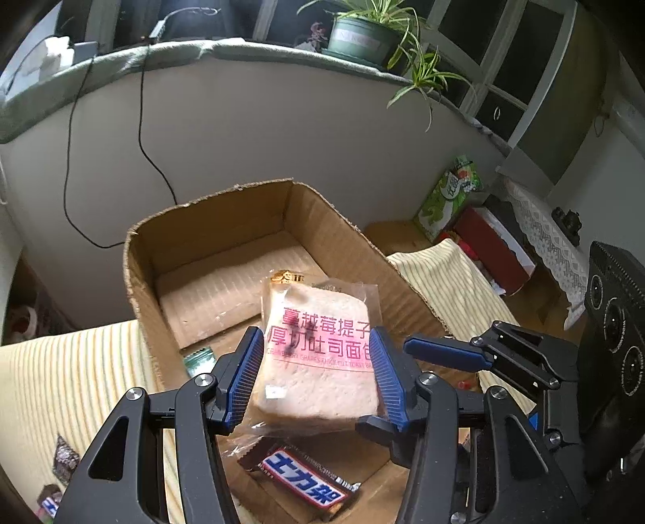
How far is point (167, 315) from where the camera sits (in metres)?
0.17

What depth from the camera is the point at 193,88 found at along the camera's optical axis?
0.27 metres

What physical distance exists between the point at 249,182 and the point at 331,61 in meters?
0.29

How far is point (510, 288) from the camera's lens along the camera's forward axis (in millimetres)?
610

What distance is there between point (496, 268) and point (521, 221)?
0.45m

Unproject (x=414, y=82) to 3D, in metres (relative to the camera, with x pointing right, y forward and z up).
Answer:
(0.159, 0.304, 0.307)

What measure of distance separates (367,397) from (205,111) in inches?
16.78

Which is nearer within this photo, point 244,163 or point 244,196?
point 244,196

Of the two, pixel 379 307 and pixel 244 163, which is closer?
pixel 379 307

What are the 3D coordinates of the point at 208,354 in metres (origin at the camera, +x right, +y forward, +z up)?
(-0.084, 0.167, -0.066)

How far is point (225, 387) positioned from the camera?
7.4 centimetres

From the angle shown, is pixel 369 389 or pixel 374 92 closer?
pixel 369 389

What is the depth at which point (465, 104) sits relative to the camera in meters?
1.35

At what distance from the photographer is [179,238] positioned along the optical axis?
189mm

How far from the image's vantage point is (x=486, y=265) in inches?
26.85

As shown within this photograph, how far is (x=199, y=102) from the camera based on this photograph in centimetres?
29.1

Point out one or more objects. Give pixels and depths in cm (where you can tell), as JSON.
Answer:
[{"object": "hanging cable", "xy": [139, 133]}, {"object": "small green packet", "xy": [198, 358], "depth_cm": 16.2}, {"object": "chocolate bar", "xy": [302, 479], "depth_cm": 11.0}, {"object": "open cardboard box", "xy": [210, 225], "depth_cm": 20.4}, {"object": "potted plant", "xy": [363, 36]}]

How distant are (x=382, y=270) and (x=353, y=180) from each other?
443 mm
